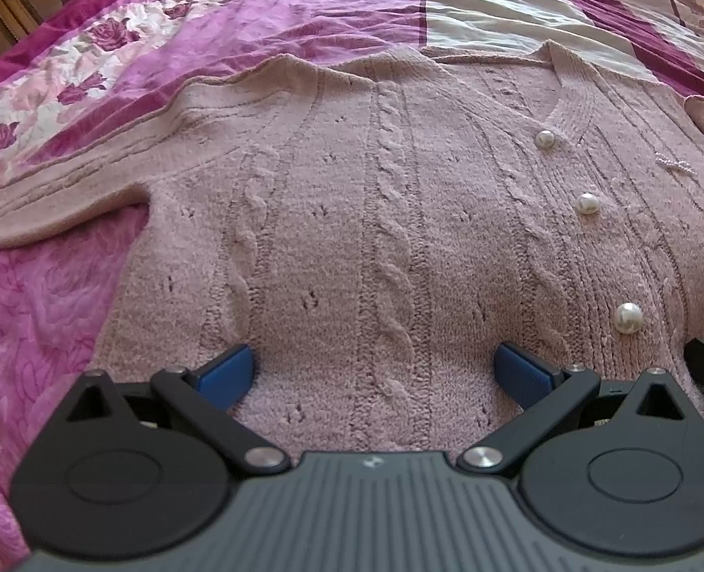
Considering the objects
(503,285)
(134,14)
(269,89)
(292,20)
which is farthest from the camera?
(134,14)

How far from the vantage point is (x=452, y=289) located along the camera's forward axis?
0.153 m

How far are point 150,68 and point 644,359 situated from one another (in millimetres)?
593

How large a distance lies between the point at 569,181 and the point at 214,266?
20.0 centimetres

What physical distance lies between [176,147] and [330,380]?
0.209 m

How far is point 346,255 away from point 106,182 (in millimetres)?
198

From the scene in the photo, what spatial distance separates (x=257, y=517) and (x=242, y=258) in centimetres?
14.2

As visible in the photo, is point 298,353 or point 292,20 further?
point 292,20

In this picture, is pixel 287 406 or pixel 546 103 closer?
pixel 287 406

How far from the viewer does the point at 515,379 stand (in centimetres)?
11.8

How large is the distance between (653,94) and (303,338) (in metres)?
0.396

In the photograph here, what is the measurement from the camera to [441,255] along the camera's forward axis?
0.537ft

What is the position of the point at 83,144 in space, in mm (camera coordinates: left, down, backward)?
(287, -141, -299)

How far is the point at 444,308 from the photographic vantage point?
0.490 ft

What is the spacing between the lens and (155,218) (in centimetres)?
17.6

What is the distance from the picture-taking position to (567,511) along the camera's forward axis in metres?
0.043

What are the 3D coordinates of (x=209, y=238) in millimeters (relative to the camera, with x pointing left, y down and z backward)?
(75, -24, -184)

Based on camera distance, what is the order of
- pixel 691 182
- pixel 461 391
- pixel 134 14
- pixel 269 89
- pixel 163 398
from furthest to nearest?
pixel 134 14
pixel 269 89
pixel 691 182
pixel 461 391
pixel 163 398

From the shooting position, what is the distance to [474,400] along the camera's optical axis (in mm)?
128

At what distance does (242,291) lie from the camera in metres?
0.164

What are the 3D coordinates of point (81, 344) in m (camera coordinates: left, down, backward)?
(0.141, 0.033, -0.156)

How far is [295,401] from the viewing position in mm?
135

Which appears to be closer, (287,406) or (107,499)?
(107,499)
